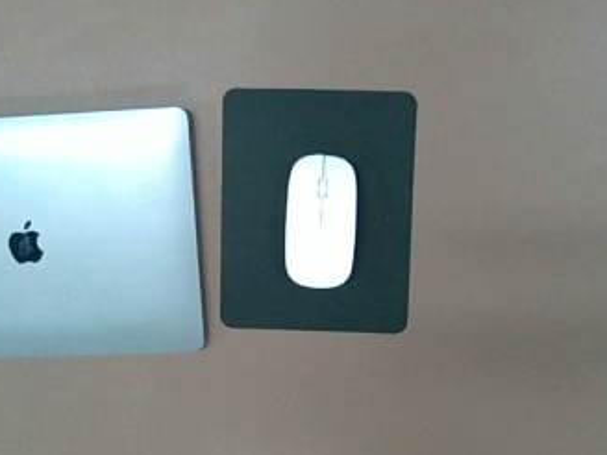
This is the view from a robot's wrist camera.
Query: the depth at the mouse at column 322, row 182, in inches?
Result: ~23.3in.
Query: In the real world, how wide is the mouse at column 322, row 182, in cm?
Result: ~5.8cm.
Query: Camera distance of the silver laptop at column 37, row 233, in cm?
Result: ~61.9cm.
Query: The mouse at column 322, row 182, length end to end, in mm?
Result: ~112mm.
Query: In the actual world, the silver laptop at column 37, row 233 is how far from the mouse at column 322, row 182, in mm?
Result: ~251mm.
